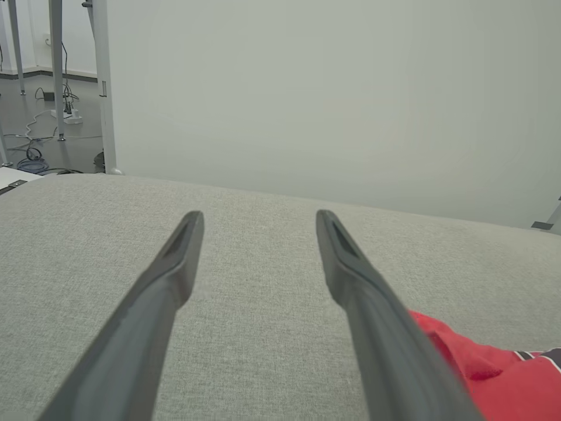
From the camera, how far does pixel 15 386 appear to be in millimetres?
167

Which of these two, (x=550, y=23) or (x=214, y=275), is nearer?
(x=214, y=275)

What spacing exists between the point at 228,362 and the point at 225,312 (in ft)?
0.144

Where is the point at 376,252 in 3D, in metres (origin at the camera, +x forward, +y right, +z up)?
(0.376, 0.119, -0.053)

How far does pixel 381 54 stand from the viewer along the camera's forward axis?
22.81 inches

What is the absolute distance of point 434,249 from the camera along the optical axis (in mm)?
415

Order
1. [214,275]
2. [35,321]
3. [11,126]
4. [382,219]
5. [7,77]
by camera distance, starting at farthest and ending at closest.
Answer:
[7,77]
[11,126]
[382,219]
[214,275]
[35,321]

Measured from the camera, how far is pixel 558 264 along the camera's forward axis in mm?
470

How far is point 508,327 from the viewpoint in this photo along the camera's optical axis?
313mm

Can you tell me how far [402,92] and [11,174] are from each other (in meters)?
1.026

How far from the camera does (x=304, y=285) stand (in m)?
0.299

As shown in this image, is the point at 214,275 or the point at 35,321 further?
the point at 214,275

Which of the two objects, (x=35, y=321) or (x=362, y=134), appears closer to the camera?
(x=35, y=321)

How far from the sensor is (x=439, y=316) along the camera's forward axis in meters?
0.304

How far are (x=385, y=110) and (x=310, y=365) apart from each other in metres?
0.569

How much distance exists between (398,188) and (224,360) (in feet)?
2.106

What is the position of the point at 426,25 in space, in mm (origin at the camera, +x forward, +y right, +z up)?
(558, 280, 357)

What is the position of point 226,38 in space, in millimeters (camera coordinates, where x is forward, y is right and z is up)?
(548, -107, 346)

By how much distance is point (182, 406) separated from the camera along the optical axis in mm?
186

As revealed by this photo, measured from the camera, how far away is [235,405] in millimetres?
195

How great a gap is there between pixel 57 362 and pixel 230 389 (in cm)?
12.6

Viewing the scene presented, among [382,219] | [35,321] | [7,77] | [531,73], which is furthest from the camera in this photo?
[7,77]

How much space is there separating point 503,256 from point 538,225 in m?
0.529
